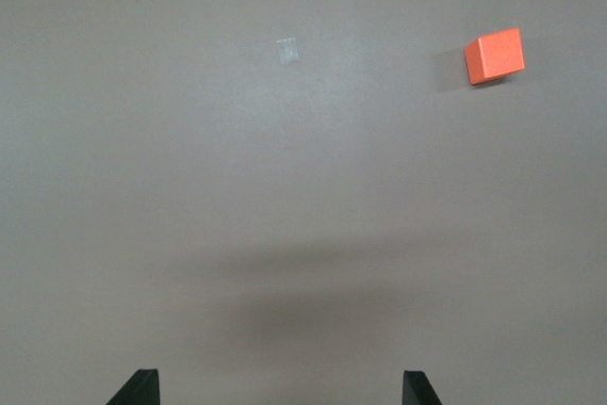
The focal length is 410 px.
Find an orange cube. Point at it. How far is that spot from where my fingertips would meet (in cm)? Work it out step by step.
Where the fingertips would meet: pixel (283, 379), depth ≈ 16.4 cm
Orange cube: pixel (493, 55), depth ≈ 49.1 cm
Ahead = object depth - fingertip depth = 49.1 - 16.4 = 32.7 cm
Right of the fingertips ≈ 23.2 cm
Down from the fingertips ≈ -26.3 cm
Total distance = sqrt(ahead^2 + right^2 + down^2) = sqrt(32.7^2 + 23.2^2 + (-26.3)^2) = 48.0 cm
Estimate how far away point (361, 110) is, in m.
0.546
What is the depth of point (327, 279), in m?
0.583
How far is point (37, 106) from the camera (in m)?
0.547
